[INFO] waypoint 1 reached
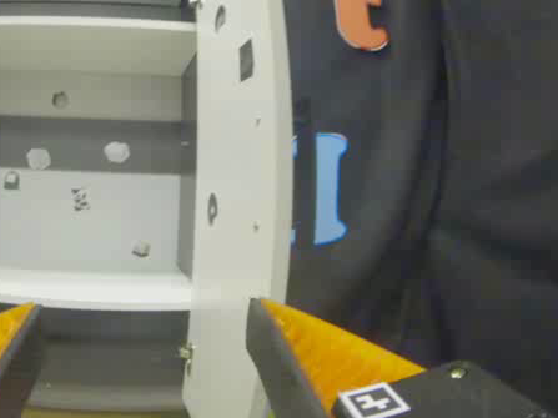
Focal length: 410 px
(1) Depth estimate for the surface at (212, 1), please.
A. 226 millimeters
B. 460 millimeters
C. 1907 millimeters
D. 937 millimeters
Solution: B. 460 millimeters
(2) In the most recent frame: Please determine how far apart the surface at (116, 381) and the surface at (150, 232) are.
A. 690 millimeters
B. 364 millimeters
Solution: B. 364 millimeters
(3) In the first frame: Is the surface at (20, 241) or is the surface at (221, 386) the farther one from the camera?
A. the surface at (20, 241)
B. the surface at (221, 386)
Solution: A. the surface at (20, 241)
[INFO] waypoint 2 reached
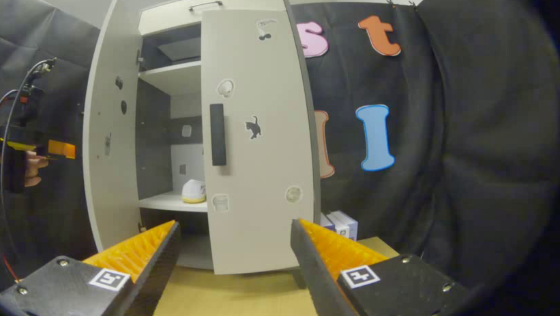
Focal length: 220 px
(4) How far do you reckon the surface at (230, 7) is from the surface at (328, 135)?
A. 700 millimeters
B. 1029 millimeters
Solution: A. 700 millimeters
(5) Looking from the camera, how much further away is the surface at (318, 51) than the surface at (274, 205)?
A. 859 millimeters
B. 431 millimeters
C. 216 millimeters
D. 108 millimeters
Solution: B. 431 millimeters
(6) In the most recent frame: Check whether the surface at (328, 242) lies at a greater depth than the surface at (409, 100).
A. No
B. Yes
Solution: A. No
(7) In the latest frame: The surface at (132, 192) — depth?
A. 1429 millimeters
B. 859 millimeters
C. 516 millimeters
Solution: C. 516 millimeters
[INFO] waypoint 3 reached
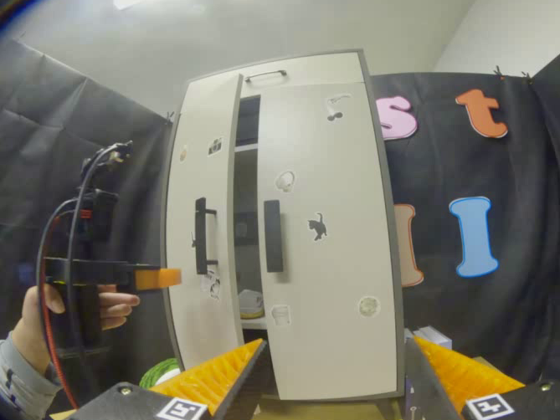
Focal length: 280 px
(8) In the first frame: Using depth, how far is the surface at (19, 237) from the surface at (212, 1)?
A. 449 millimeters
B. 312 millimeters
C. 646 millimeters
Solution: C. 646 millimeters
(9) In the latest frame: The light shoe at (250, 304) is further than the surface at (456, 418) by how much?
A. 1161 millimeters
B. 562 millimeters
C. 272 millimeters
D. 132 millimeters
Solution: B. 562 millimeters
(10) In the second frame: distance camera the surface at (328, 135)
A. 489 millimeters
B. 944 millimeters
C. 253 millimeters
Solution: B. 944 millimeters
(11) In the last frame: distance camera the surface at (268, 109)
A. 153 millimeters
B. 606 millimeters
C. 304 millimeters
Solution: B. 606 millimeters
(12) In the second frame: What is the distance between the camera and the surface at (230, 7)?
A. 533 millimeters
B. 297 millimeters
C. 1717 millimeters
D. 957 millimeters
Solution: A. 533 millimeters
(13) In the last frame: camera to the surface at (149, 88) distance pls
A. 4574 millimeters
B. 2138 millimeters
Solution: B. 2138 millimeters
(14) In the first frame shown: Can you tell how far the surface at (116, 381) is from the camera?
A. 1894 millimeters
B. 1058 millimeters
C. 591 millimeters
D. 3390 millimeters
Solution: C. 591 millimeters
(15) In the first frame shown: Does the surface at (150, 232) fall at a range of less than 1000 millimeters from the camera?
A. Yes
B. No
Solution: A. Yes
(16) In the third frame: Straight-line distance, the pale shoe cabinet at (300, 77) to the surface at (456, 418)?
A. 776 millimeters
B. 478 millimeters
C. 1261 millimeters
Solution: A. 776 millimeters
